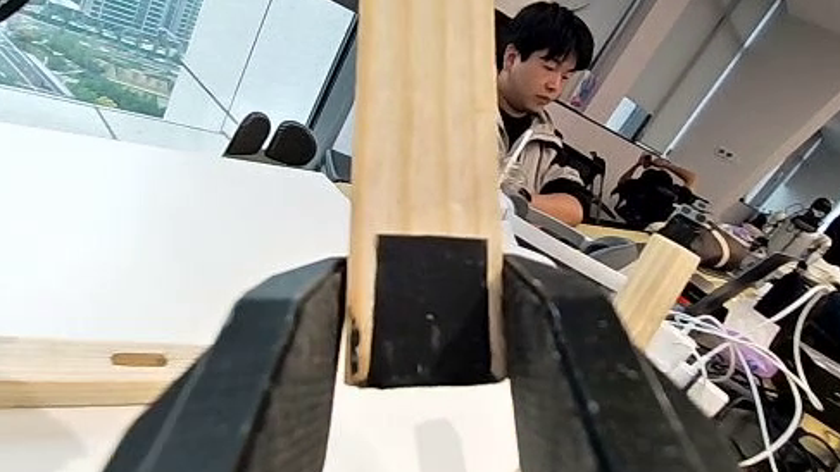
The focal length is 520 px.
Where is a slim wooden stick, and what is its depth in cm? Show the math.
Location: (426, 93)
Edge pixels: (355, 106), (495, 103)
Size in pixels = √((495 - 355)² + (106 - 103)²) = 140 px
Real size ≈ 2.9 cm
Distance from the camera = focal length × real size / size in pixels = 520 × 2.9 / 140 = 10.8 cm
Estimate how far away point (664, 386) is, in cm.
6.1
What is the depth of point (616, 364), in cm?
6.3
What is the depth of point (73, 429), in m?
0.277
